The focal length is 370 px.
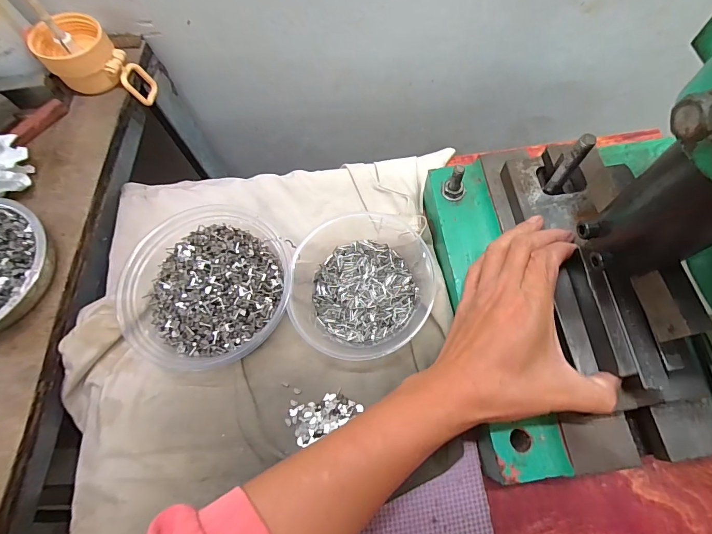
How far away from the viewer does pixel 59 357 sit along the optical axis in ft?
1.097

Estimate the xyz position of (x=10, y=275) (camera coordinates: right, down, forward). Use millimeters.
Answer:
(-271, 6, 323)

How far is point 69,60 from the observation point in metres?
0.373

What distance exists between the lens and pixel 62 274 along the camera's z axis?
0.345m

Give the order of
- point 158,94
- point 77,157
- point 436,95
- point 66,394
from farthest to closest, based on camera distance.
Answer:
point 436,95 > point 158,94 > point 77,157 > point 66,394

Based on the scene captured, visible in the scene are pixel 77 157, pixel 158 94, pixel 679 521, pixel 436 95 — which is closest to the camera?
pixel 679 521

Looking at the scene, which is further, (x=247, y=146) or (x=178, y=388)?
(x=247, y=146)

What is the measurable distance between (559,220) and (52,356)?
42.0 cm

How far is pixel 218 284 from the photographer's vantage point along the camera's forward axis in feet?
1.041

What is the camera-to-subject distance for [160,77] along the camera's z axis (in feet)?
1.514

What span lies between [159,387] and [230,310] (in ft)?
0.305

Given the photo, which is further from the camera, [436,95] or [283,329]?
[436,95]

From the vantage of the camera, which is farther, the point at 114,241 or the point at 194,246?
the point at 114,241

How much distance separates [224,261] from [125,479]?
0.180m

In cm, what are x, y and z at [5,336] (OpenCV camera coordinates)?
(-28.2, 5.6, 33.4)

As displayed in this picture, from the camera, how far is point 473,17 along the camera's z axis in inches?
15.94

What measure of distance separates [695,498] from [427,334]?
0.245 metres

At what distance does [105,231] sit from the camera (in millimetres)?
397

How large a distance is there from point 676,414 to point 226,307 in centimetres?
33.6

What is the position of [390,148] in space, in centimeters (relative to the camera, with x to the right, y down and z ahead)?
(6.0, -20.0, 61.5)

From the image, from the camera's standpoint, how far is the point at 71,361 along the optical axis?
337mm

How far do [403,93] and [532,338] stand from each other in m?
0.416

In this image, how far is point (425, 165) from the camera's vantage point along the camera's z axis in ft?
1.317
